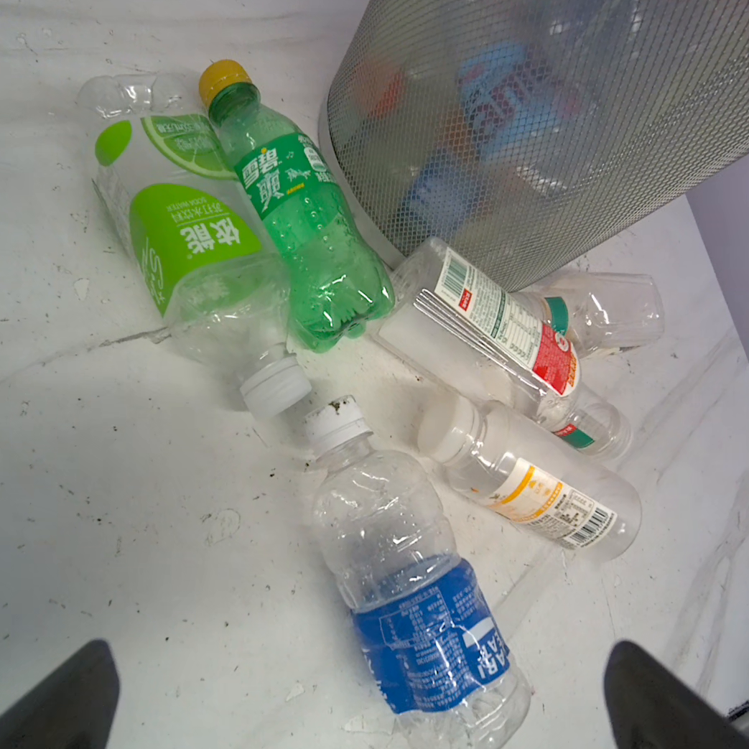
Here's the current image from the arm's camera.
To swap the white cap near [275, 388] and the white-capped bottle near [510, 465], which way should someone at the camera slide the white cap near [275, 388], right or left?
Answer: right
Compared with the spot now at the image centre, does the white-capped bottle near [510, 465] slip out of the picture later or earlier when the camera turns left?
Answer: earlier
From the wrist camera's view, on which side of the gripper, right or left, could another object sit while sharing the white cap near [275, 388]'s side?
Answer: left
